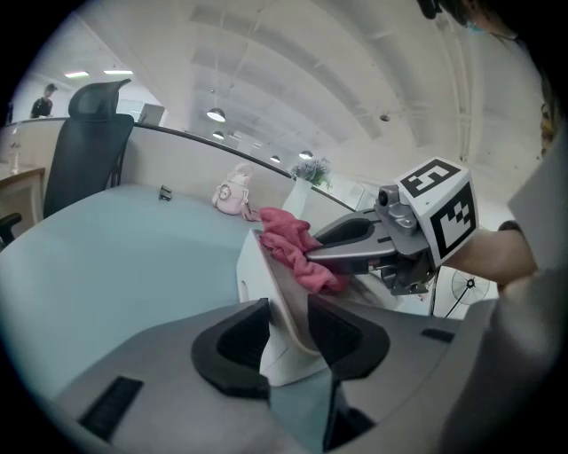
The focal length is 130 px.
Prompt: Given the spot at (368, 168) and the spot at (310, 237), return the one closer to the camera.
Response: the spot at (310, 237)

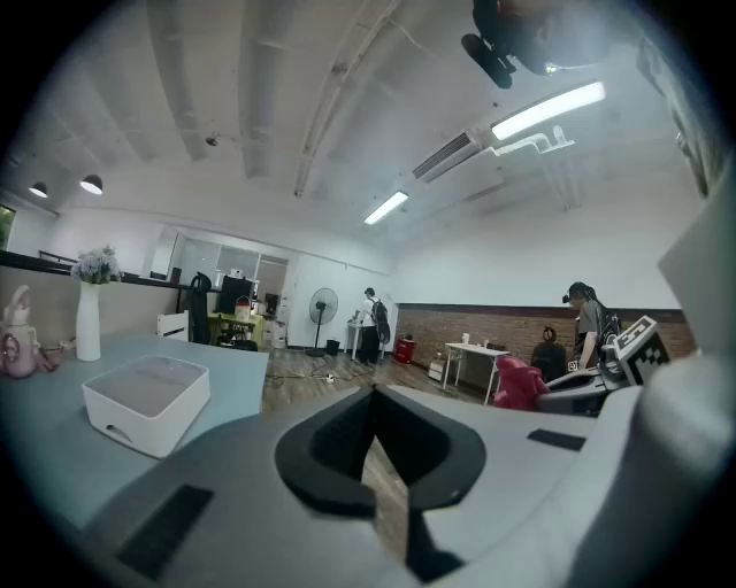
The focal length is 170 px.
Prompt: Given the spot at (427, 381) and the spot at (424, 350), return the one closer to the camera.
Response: the spot at (427, 381)

